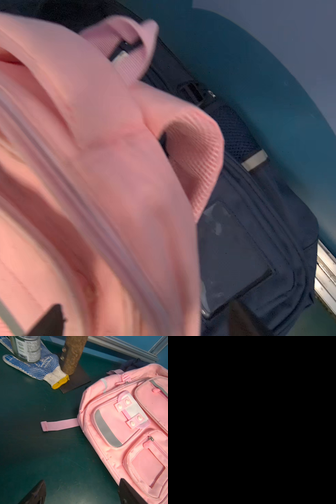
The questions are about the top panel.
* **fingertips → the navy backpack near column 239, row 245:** 16.1 cm
